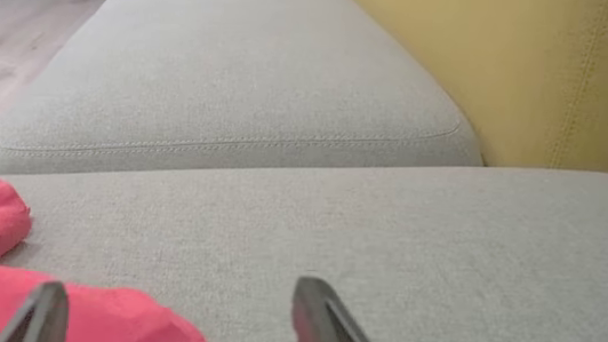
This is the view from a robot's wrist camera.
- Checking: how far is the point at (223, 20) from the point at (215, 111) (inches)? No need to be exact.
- Around 14 in
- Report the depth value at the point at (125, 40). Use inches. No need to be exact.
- Around 33 in
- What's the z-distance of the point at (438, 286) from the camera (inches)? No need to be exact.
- Around 12 in
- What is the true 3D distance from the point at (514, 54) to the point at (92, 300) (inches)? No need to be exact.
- Around 22 in
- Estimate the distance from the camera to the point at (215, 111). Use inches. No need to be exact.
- Around 24 in
